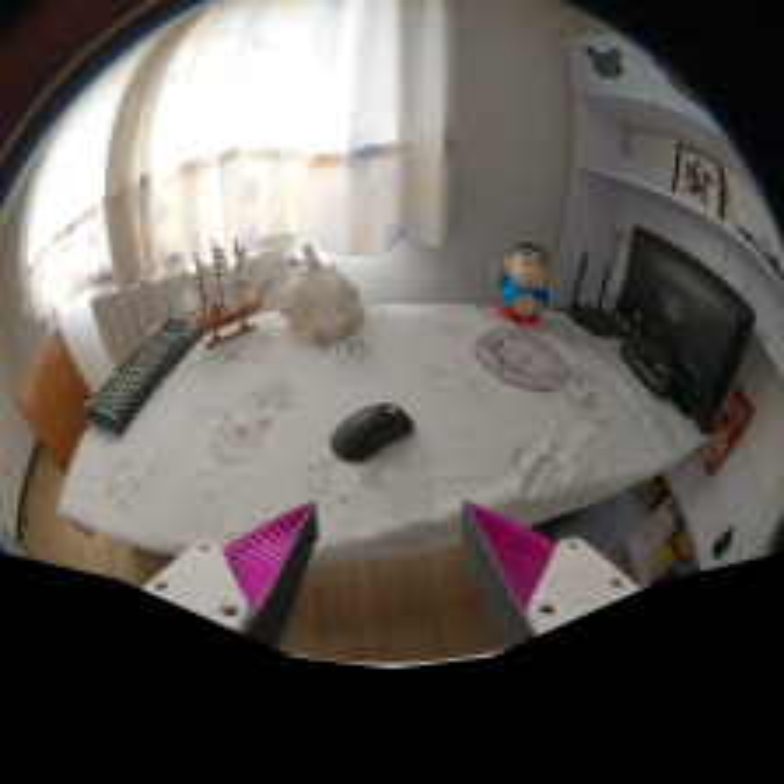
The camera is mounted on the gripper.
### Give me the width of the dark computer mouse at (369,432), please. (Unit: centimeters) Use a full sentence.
The dark computer mouse at (369,432) has a width of 6.4 cm.

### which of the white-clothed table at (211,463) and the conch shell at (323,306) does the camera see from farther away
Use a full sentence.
Comparing how far the white-clothed table at (211,463) and the conch shell at (323,306) are from the camera, the farther is the conch shell.

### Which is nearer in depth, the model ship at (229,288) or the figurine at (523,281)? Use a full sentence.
Between the model ship at (229,288) and the figurine at (523,281), the one more in the foreground is the model ship.

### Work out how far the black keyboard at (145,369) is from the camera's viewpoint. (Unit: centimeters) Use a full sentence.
The camera is separated from the black keyboard at (145,369) by 46.5 cm.

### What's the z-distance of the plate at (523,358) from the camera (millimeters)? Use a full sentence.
The distance between the lens and the plate at (523,358) is 632 mm.

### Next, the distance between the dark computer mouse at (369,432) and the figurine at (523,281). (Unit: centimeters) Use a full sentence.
In the real scene, the dark computer mouse at (369,432) and the figurine at (523,281) are separated by 53.5 cm, point to point.

